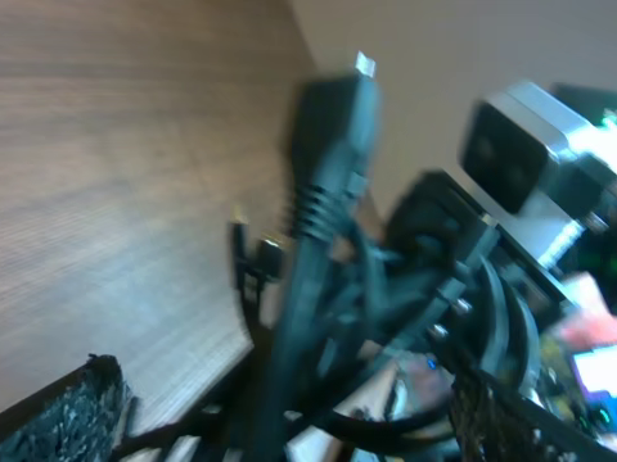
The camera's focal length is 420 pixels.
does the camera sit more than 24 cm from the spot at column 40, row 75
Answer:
Yep
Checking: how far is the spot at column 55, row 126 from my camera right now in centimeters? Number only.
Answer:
32.2
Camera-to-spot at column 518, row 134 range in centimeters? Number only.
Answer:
16.7
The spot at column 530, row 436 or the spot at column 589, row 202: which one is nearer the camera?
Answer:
spot at column 530, row 436
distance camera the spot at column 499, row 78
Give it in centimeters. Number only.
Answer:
72.7
